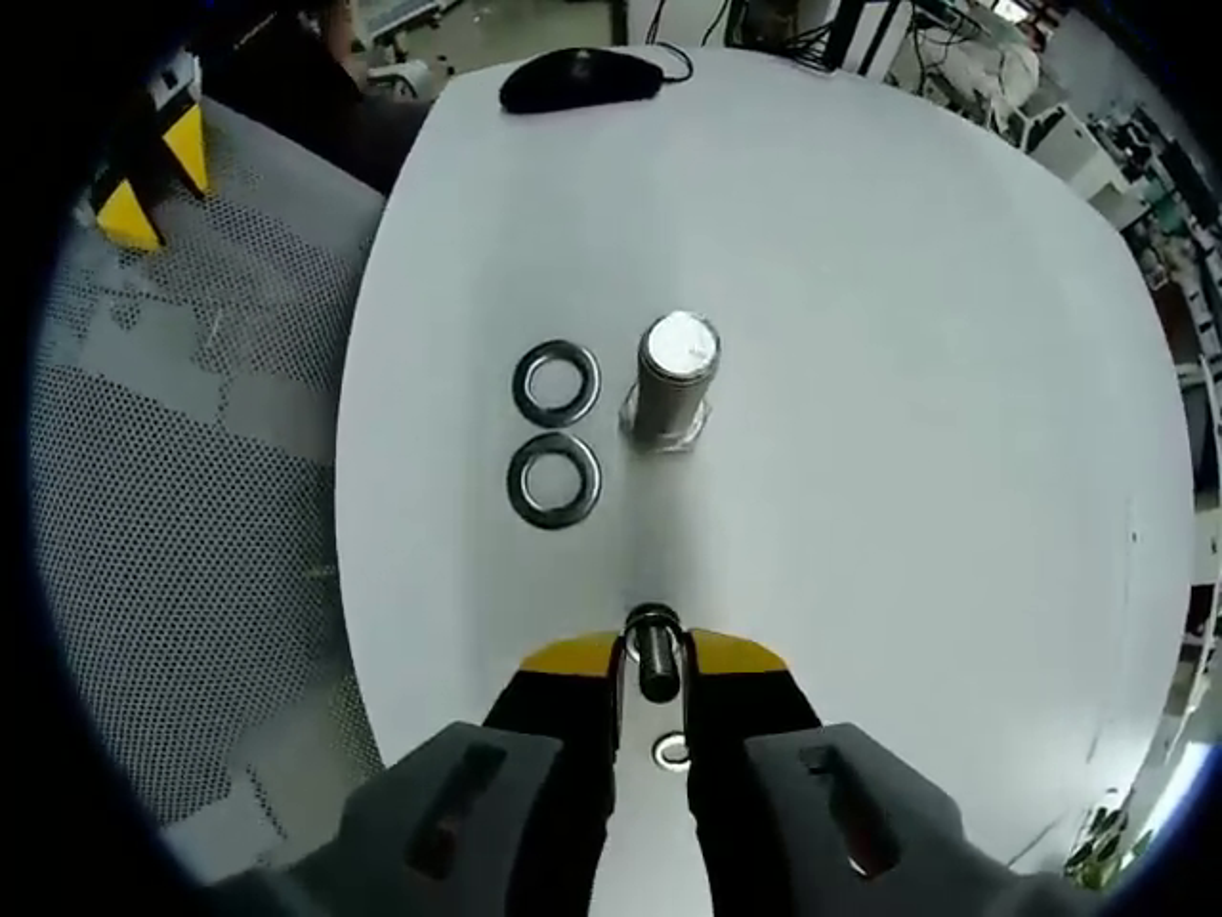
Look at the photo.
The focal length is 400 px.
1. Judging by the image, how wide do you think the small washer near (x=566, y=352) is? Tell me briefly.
1.4 inches
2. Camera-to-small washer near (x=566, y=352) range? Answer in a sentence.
The depth is 6.3 inches.
